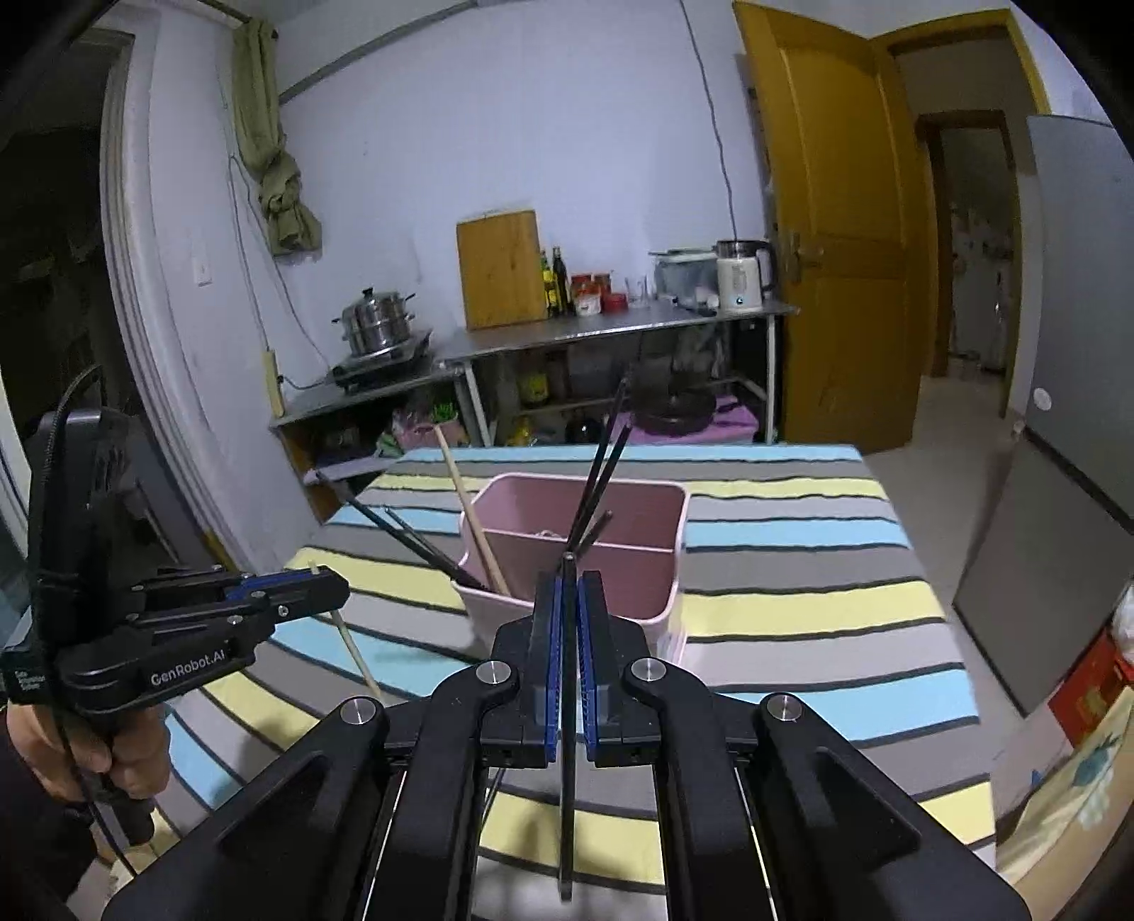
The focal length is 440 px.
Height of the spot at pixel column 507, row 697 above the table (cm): 22.4
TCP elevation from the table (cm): 19.8
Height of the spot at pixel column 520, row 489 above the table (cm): 12.3
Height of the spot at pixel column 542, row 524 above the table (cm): 9.5
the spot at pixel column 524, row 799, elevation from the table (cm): 0.0
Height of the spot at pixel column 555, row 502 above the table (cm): 11.3
